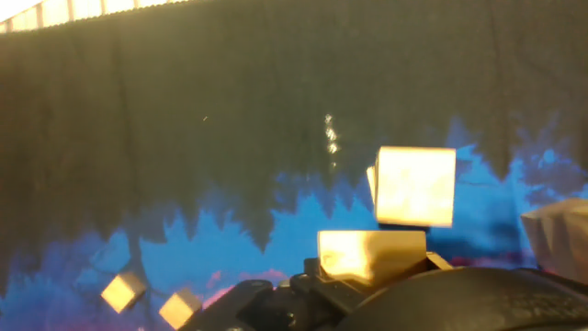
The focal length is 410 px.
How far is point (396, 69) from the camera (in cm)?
48.2
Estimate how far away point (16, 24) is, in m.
0.545
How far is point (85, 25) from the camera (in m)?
0.532
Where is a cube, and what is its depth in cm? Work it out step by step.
Position in the image: (125, 289)
Endpoints: (112, 280), (134, 302)
Apparent span = √((134 − 112)² + (302 − 280)²) = 31 px
Real span ≈ 3.5 cm
Depth = focal length × real span / apparent span = 410 × 3.5 / 31 = 46.3 cm
